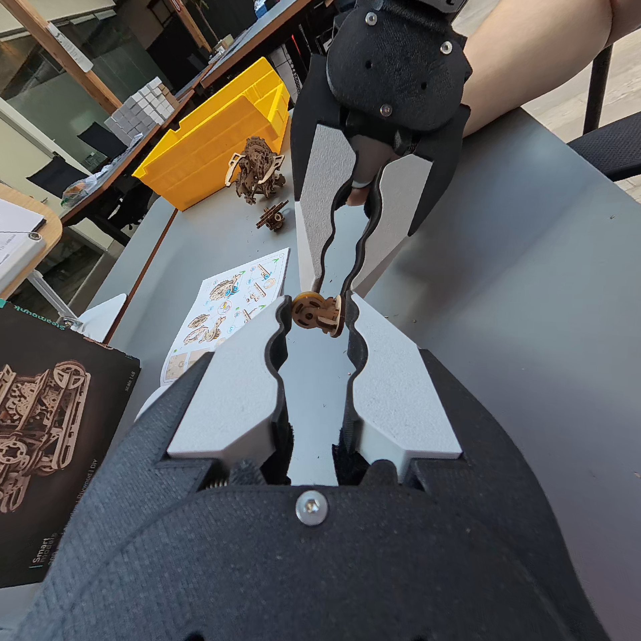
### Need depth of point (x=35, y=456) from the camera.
That's 22.7 centimetres.

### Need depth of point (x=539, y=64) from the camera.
That's 22.5 centimetres.

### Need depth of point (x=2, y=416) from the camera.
That's 21.6 centimetres.

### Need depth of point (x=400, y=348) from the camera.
That's 9.5 centimetres.

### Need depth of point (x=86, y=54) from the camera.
That's 477.2 centimetres.

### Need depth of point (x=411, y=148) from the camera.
That's 15.2 centimetres.

